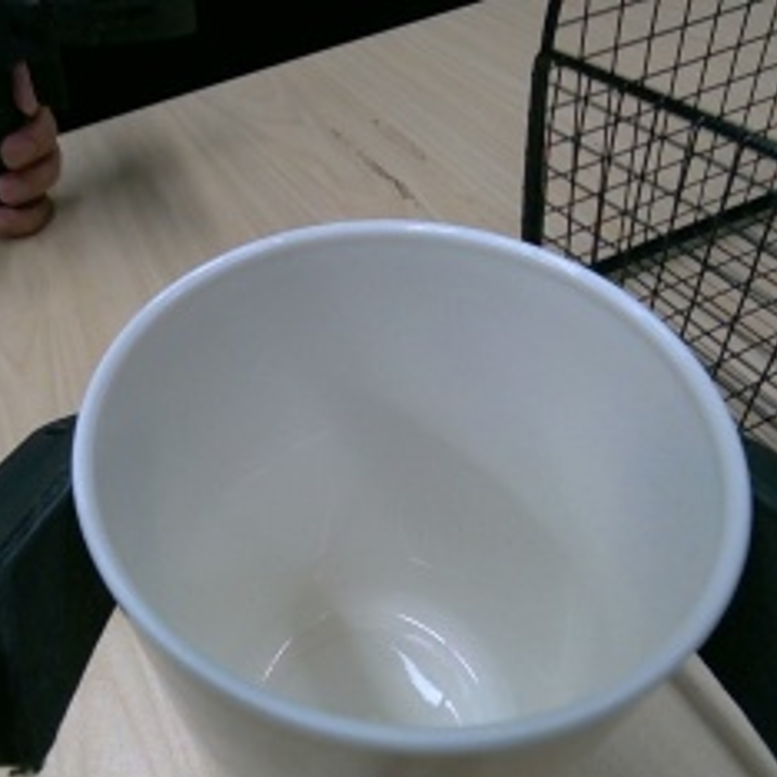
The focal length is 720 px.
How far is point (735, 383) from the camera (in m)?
0.244
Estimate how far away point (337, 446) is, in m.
0.111
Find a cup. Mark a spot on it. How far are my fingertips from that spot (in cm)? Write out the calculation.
Where the fingertips would meet: pixel (368, 440), depth: about 11.2 cm
Cup: pixel (406, 483), depth: about 11.6 cm
Forward = object depth - fingertip depth = 11.6 - 11.2 = 0.4 cm
Right of the fingertips: about 0.7 cm
Down from the fingertips: about 0.7 cm
Straight-line distance = sqrt(forward^2 + right^2 + down^2) = sqrt(0.4^2 + 0.7^2 + 0.7^2) = 1.1 cm
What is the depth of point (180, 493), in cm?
9.2
